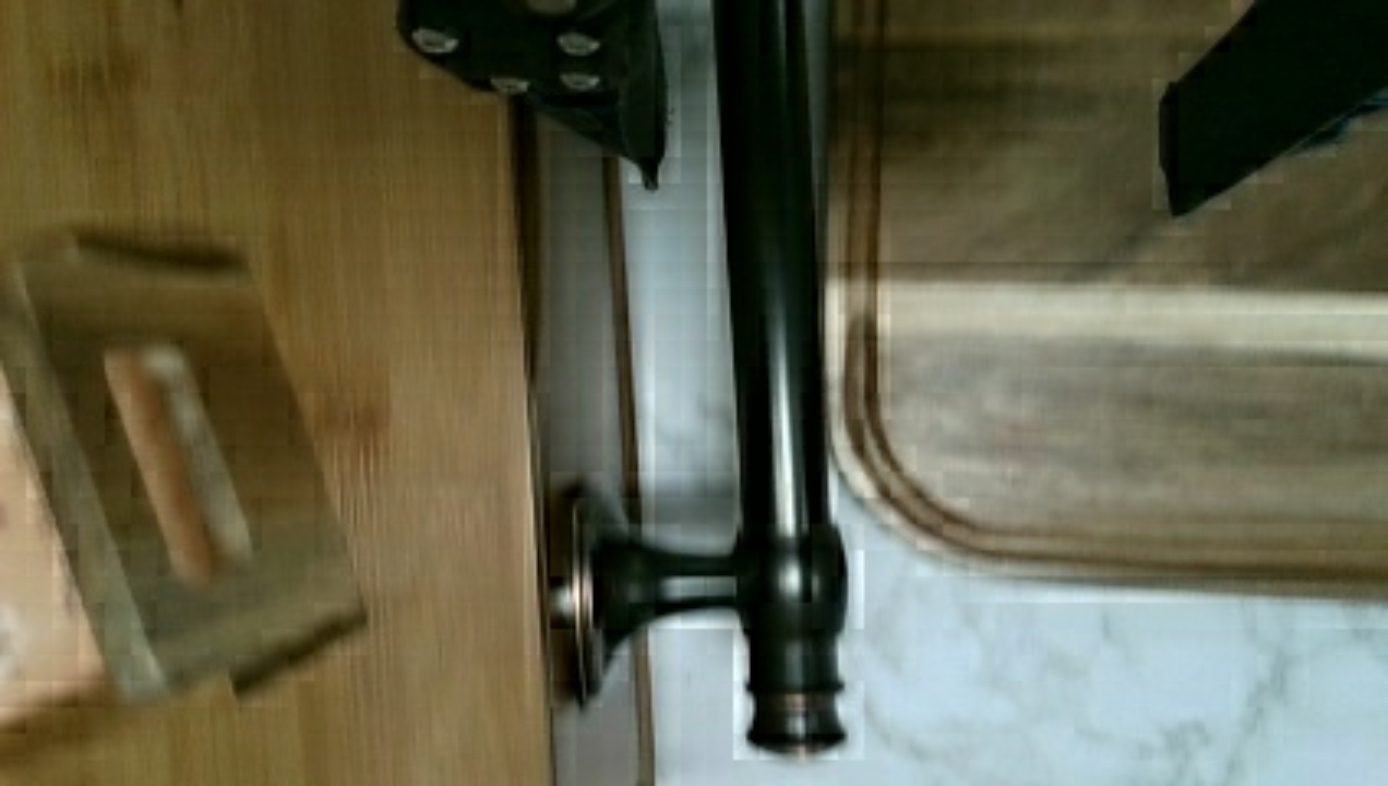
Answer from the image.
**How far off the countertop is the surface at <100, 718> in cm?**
16.3cm

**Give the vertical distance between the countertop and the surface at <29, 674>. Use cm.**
16.7cm

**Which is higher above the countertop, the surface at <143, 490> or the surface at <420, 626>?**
the surface at <143, 490>

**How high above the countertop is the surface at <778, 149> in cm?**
8.0cm

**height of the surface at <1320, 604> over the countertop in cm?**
0.0cm

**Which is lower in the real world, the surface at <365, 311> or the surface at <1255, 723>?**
the surface at <1255, 723>

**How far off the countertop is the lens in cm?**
31.6cm

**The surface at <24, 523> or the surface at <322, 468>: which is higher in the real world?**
the surface at <24, 523>

